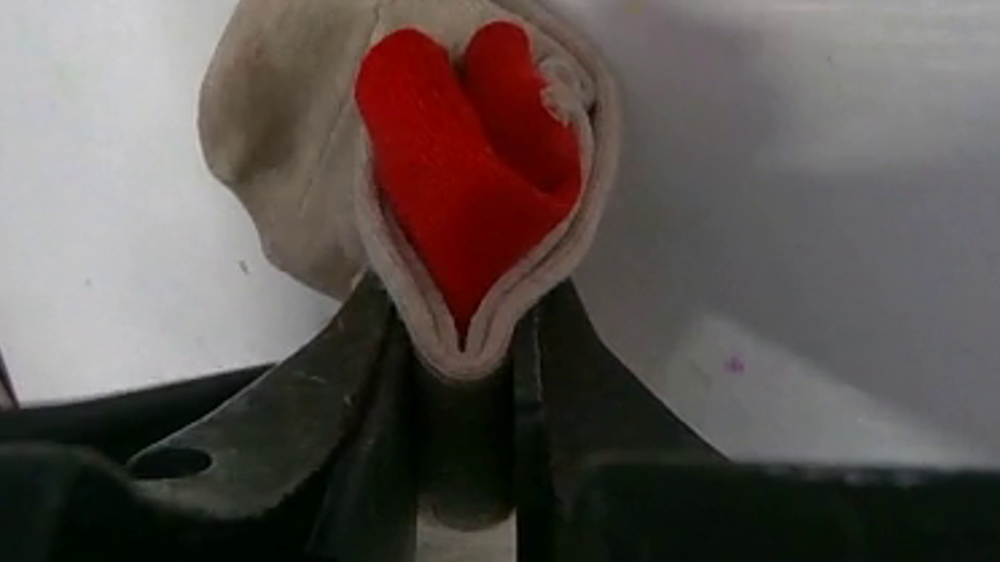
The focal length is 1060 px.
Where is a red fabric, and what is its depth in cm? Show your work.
Location: (477, 168)
Edge pixels: (414, 31), (522, 257)
Apparent span = √((522 - 414)² + (257 - 31)²) = 250 px
True span ≈ 2.9 cm
Depth = focal length · true span / apparent span = 1060 · 2.9 / 250 = 12.3 cm
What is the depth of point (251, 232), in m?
0.226
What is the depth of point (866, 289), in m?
0.131
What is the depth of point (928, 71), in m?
0.116
